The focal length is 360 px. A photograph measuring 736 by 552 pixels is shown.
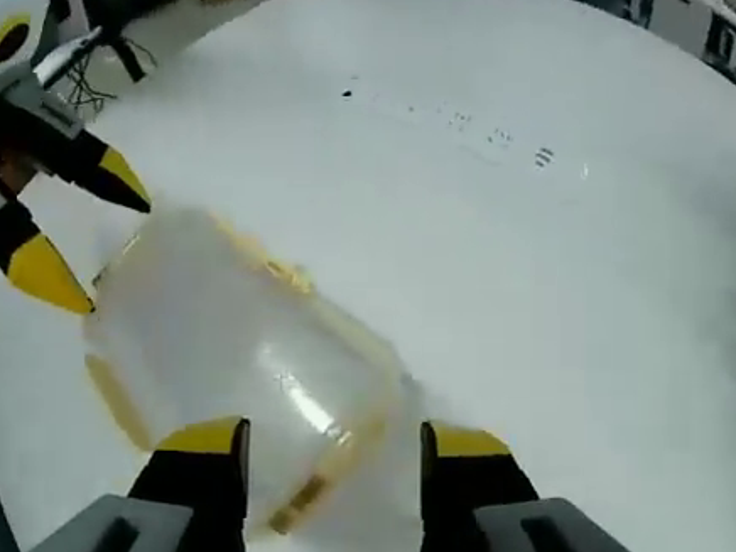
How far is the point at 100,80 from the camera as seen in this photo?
235.7 centimetres

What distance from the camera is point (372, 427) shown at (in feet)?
0.626

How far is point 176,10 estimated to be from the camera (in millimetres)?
3431

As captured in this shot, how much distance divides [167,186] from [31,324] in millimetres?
230

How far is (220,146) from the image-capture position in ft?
1.118

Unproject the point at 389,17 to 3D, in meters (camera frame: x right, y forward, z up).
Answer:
(0.047, 0.466, 0.414)

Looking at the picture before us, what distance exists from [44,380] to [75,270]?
12.5cm

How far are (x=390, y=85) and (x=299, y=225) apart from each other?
0.206 metres

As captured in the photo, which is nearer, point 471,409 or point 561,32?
point 471,409

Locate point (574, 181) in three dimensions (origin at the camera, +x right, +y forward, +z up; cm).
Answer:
(17.6, 25.8, 7.7)

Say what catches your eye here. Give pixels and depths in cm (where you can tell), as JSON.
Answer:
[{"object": "white tabletop", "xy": [584, 296], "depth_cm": 21.1}, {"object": "clear plastic food container", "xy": [238, 346]}]

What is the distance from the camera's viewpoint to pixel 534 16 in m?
0.442

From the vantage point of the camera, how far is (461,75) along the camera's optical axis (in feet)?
1.146

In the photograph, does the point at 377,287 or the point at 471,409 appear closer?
the point at 471,409

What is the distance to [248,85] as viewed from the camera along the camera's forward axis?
406mm

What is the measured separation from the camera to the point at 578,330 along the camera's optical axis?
0.660 feet

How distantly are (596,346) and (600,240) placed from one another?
0.276 feet

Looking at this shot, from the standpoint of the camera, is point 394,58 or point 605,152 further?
point 394,58
